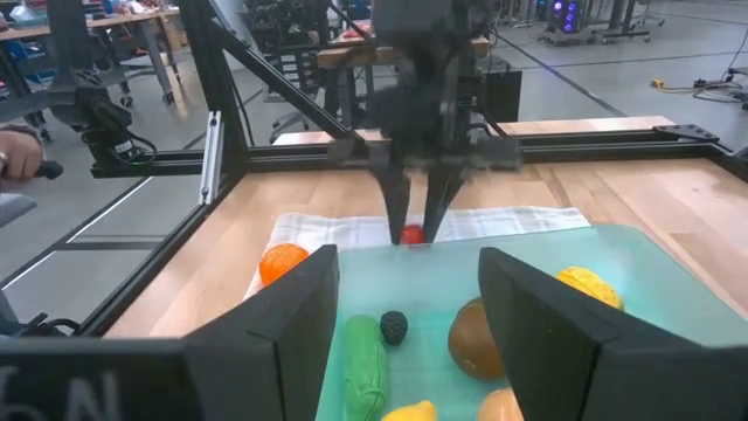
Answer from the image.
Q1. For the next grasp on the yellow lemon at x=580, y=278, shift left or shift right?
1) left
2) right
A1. 2) right

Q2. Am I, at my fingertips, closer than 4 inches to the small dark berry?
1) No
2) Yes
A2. 1) No

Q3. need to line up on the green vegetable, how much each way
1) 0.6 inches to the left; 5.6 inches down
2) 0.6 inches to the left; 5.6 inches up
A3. 1) 0.6 inches to the left; 5.6 inches down

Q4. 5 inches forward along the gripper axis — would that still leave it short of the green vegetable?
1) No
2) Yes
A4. 1) No

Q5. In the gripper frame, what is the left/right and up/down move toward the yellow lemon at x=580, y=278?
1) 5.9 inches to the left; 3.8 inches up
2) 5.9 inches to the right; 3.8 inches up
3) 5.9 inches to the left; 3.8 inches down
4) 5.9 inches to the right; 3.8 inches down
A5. 4) 5.9 inches to the right; 3.8 inches down

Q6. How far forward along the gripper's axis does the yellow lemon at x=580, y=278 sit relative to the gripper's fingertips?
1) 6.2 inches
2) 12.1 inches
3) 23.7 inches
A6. 1) 6.2 inches

